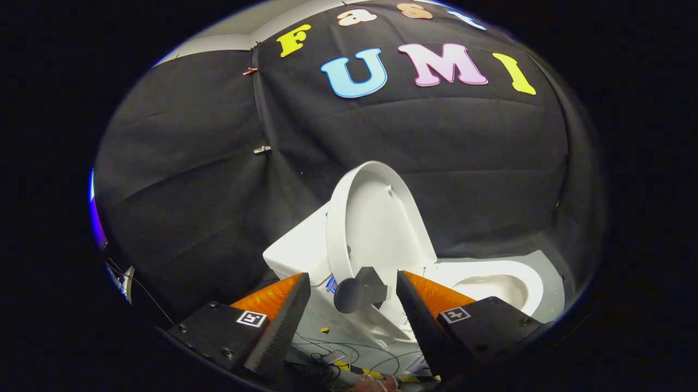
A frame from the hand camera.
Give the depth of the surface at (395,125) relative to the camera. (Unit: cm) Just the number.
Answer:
74.7
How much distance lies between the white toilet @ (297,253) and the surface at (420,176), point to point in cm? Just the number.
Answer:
74.9
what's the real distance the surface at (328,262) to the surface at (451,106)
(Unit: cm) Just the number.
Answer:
83.0
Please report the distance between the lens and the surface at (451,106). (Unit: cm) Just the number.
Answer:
59.3
